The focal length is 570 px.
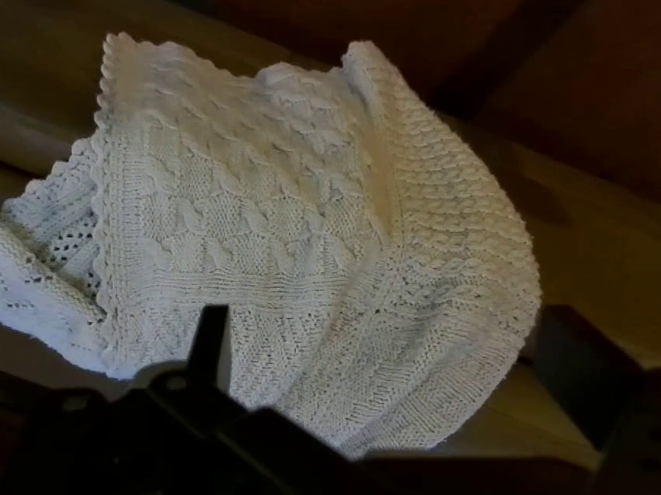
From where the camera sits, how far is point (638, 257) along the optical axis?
28.40 inches

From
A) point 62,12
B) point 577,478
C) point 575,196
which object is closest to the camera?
point 577,478

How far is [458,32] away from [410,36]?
91 millimetres

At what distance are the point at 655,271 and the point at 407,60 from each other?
666mm

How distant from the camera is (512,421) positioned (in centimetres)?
55.8

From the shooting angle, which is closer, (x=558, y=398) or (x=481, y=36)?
(x=558, y=398)

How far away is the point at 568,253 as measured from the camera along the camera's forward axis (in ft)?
2.168

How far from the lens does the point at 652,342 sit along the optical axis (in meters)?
0.583

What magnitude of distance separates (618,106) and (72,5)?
1.034 m

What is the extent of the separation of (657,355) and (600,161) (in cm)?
80.6

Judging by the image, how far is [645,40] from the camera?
3.736 feet

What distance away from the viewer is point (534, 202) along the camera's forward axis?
2.412 feet

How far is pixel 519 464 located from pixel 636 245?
28.92 inches

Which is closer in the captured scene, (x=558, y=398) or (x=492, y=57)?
(x=558, y=398)

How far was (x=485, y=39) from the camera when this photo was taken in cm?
115.3

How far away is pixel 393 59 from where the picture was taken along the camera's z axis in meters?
1.179

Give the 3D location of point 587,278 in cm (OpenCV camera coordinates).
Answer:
(26.9, 3.4, 62.9)

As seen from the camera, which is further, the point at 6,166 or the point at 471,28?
the point at 471,28

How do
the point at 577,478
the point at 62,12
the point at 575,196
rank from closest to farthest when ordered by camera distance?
the point at 577,478 → the point at 62,12 → the point at 575,196

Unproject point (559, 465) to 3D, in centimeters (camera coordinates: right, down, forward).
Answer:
(3.8, 3.6, 9.8)

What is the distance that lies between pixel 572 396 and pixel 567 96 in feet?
3.892

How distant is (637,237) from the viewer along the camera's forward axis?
2.525ft

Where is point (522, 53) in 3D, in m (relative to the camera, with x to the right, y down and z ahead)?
(0.371, -0.378, 1.166)
